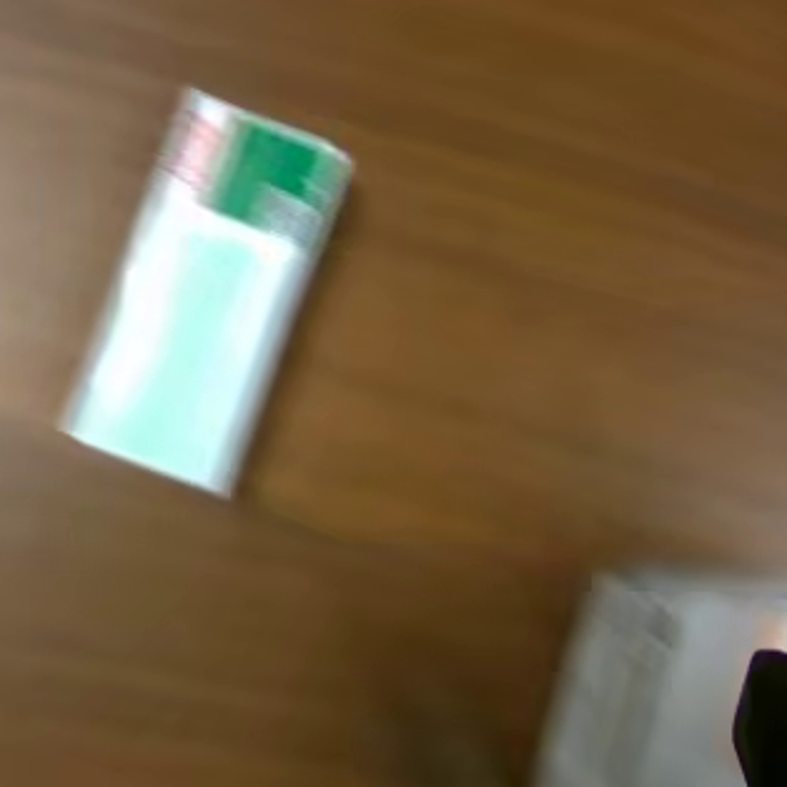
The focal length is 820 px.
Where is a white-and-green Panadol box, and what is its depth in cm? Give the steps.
Location: (246, 179)
Opposite edges: (144, 464), (271, 121)
Size in pixels = sqrt((271 - 144)**2 + (464 - 121)**2) = 366 px
Actual size ~ 11.9 cm
Depth = focal length * actual size / size in pixels = 820 * 11.9 / 366 = 26.7 cm
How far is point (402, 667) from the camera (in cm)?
28.9
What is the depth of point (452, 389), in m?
0.30
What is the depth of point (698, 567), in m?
0.31
